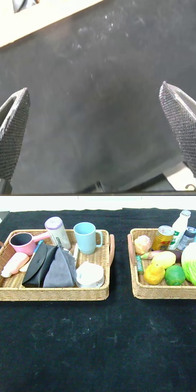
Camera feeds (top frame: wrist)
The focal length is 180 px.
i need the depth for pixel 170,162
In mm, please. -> Somewhere near 353 millimeters.
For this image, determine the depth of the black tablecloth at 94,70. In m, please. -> Around 0.429 meters.
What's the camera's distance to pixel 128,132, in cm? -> Its depth is about 37.1 centimeters.
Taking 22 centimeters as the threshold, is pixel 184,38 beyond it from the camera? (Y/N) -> Y
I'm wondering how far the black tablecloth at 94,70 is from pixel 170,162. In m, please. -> Somewhere around 0.251 meters.
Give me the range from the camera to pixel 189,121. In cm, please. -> Close to 9.6 centimeters.
